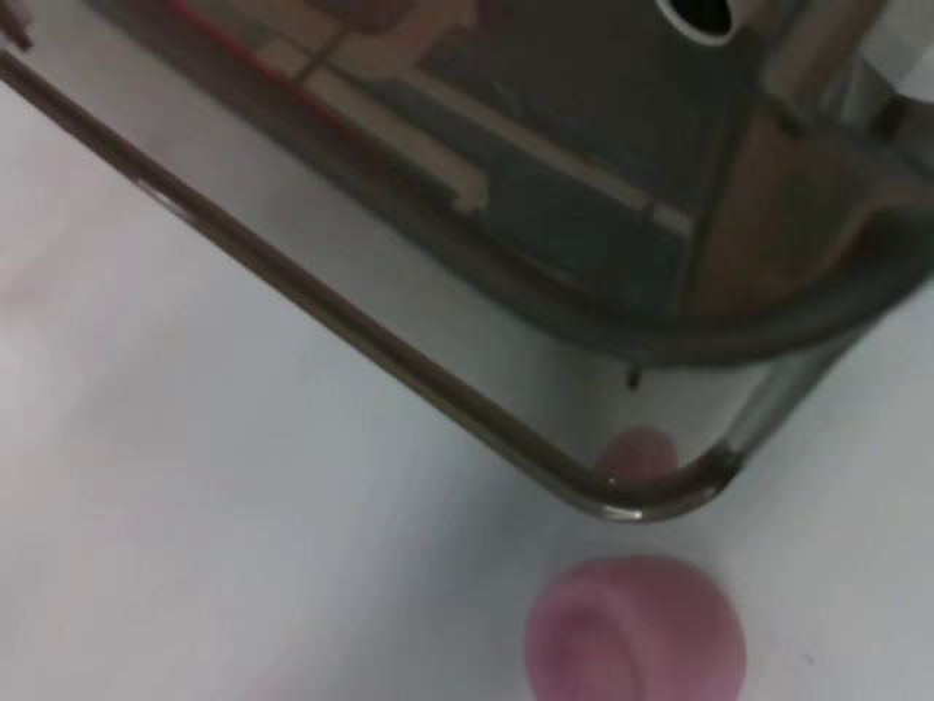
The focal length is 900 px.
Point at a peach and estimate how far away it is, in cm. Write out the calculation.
Pixel: (635, 640)
Opposite edges: (527, 627), (740, 627)
Size in pixels = 740 - 527 = 213 px
Actual size ~ 7.2 cm
Depth = focal length * actual size / size in pixels = 900 * 7.2 / 213 = 30.4 cm
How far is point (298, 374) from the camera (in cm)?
35.2
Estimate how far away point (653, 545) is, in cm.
32.4
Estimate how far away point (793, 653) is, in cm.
30.8
